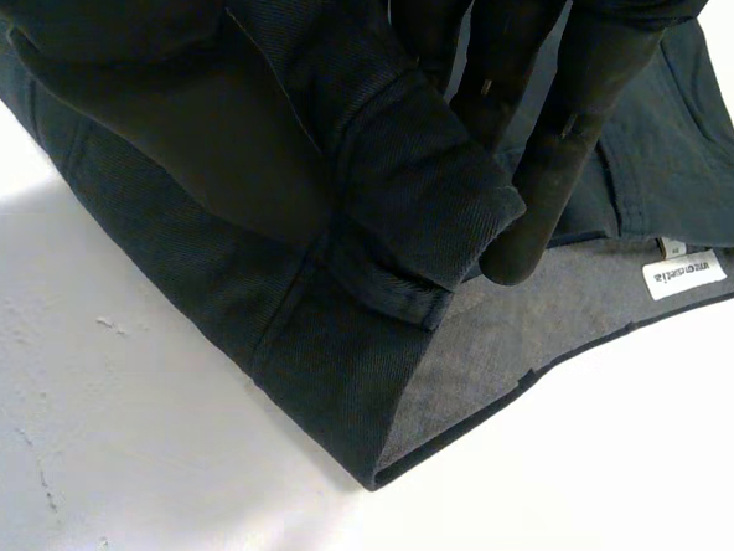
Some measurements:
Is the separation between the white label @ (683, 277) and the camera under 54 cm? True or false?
true
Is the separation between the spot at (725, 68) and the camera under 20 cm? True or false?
false
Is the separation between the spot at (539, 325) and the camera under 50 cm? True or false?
true
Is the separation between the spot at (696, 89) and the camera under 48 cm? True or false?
true
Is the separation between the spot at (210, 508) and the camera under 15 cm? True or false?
true
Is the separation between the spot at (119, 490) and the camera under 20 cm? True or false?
true
